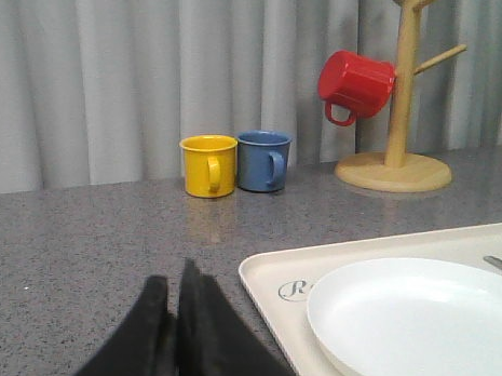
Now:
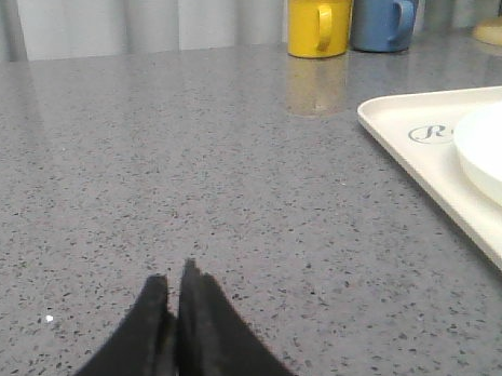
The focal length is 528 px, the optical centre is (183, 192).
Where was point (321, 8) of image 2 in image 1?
[210, 159]
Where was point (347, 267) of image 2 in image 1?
out of view
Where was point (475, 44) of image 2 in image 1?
[336, 183]
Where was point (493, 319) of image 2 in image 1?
out of view
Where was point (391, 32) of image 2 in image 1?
[268, 178]
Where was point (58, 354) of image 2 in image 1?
out of view
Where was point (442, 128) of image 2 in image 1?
[304, 283]
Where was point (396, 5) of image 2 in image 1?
[270, 157]
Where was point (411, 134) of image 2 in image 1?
[280, 291]
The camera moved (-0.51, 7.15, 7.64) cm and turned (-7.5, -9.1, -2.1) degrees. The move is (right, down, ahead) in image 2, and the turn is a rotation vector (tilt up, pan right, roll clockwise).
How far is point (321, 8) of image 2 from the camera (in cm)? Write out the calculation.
Same point in image 1: (210, 159)
Lens distortion: small
Corrected for the turn = (210, 159) rotated by (7.5, 9.1, 2.1) degrees = (299, 90)
Shift in y = 90 - 8 = 82 px
Pixels from centre = 90 - 192 = -102 px
Depth = (focal length * move down - pixels from centre * move ahead) / shift = (528 * 7.15 - (-102) * 7.64) / 82 = (3775.2 - (-779.28)) / 82 = 4554.48 / 82 = 55.5 cm
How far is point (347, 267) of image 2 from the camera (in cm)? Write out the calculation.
Same point in image 1: out of view, so can't triangulate
Depth by eye: about 24.4 cm
